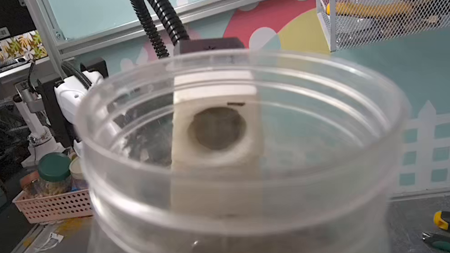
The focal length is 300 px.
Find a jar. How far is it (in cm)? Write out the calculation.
Position in the image: (55, 175)
Endpoints: (52, 152), (52, 195)
Size in the image = 195 - 152 = 43 px
Physical size ≈ 10.9 cm
Distance from the camera = focal length · physical size / size in the image = 300 · 10.9 / 43 = 76.0 cm
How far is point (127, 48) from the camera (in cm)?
65.1
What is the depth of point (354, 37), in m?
0.441
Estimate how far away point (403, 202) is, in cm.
59.2
